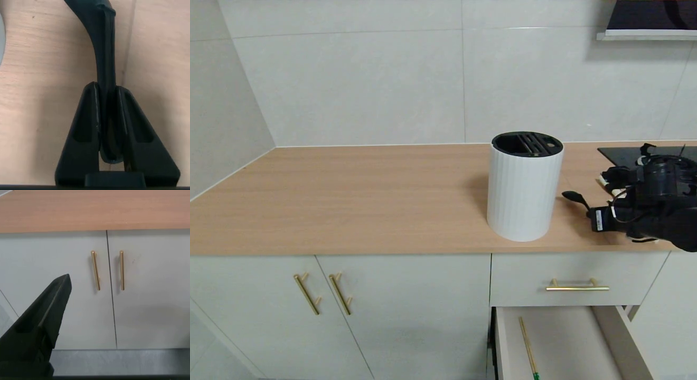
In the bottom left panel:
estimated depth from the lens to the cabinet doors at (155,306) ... 24 inches
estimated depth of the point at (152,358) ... 34 inches
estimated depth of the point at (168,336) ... 29 inches
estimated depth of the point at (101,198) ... 23 inches
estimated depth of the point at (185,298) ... 22 inches
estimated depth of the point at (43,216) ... 18 inches
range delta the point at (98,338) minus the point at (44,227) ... 13 inches
